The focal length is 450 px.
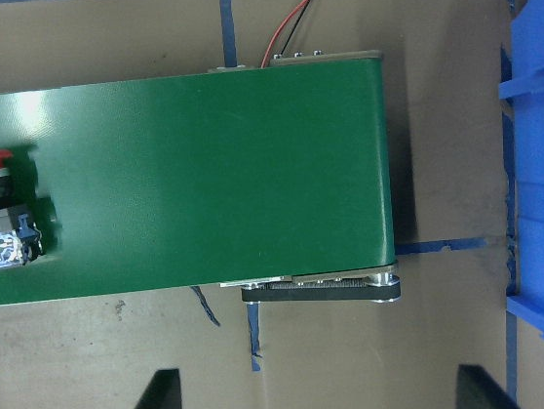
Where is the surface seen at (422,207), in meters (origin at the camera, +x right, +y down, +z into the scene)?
(0.135, 0.003, 0.404)

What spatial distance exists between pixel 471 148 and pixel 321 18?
0.571 ft

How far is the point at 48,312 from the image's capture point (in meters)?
0.41

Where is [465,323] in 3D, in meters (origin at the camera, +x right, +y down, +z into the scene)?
(0.180, 0.111, 0.416)

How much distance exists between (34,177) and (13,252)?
0.06 metres

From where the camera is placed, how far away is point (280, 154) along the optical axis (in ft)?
1.08

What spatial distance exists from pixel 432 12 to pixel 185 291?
32.5 centimetres

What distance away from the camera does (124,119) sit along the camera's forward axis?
1.063 ft

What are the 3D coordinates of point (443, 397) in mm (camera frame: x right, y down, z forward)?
(162, 183, 422)

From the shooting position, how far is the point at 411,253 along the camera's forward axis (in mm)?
407

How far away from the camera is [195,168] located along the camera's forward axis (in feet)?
1.08

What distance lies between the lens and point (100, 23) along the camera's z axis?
38.5 cm

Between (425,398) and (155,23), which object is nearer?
(155,23)

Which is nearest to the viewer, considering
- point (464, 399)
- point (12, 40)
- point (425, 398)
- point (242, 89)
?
point (464, 399)

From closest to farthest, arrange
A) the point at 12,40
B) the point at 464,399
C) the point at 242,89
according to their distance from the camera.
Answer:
the point at 464,399, the point at 242,89, the point at 12,40

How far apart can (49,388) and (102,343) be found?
66 millimetres

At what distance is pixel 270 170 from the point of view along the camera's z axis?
12.97 inches

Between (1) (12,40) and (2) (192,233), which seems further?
(1) (12,40)

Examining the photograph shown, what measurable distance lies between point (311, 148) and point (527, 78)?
179mm

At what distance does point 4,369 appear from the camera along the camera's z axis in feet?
1.35

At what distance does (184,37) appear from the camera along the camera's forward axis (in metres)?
0.39

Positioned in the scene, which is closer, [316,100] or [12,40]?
[316,100]

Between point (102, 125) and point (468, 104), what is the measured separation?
0.30m
